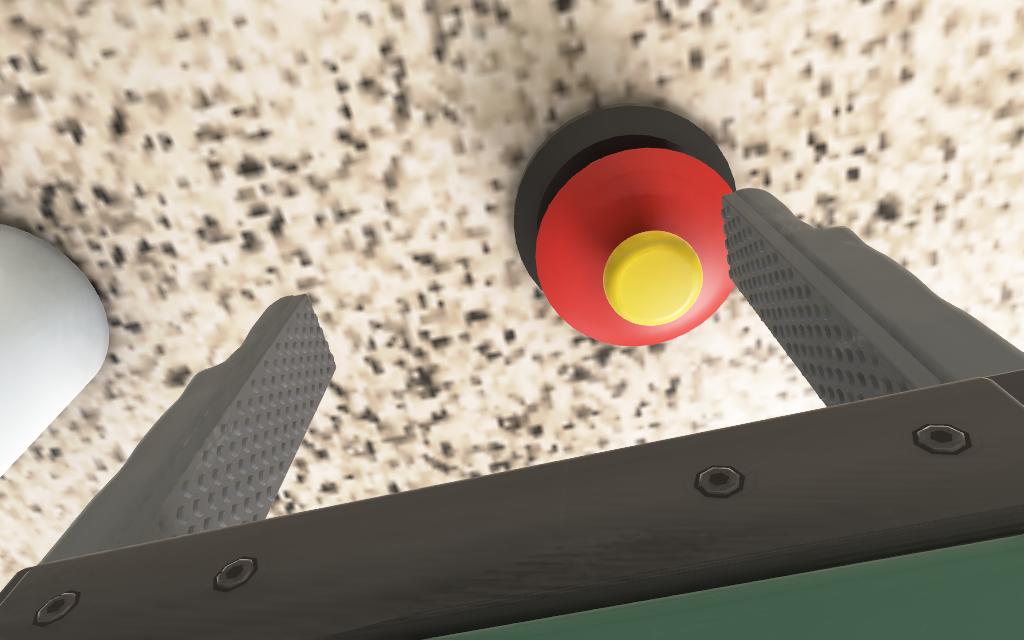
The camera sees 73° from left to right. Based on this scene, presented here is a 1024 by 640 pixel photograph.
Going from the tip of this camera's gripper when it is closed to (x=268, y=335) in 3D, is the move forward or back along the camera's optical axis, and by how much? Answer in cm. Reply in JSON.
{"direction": "back", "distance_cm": 2.1}

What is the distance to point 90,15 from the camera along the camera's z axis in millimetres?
226

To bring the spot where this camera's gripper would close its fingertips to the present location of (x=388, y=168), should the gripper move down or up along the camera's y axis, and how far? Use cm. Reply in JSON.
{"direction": "up", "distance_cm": 4.5}

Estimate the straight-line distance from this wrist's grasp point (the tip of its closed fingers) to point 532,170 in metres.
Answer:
0.069

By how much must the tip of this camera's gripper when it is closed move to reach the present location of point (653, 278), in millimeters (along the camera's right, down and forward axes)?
(38, -3, 8)

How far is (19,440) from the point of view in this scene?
0.224m

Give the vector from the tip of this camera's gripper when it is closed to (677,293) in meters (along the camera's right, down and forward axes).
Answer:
(0.045, 0.002, 0.010)

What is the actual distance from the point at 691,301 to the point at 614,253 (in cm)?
2.6

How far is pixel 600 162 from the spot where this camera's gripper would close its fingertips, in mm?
49

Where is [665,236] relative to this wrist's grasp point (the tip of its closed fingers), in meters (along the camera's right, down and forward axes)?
(0.041, -0.014, 0.006)

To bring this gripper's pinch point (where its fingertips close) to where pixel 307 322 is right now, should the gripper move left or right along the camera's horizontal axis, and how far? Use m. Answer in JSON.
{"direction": "left", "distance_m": 0.055}

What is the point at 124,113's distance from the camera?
23.9 centimetres

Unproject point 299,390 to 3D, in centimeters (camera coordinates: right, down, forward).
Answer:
(-5.1, 1.7, 16.7)

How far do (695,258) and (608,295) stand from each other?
1.03 inches

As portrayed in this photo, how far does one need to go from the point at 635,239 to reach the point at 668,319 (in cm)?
2.6

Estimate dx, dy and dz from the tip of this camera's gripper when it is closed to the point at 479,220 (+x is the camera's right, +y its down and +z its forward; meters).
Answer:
(-0.014, -0.028, 0.070)

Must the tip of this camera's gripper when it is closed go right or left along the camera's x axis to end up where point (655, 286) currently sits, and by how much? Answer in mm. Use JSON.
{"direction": "right", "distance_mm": 39}

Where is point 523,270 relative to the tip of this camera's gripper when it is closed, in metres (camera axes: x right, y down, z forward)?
(0.003, -0.010, 0.078)

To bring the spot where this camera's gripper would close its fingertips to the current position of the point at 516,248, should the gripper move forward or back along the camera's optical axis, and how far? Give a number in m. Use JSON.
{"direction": "forward", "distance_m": 0.074}

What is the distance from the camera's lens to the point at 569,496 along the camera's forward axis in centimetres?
7.0
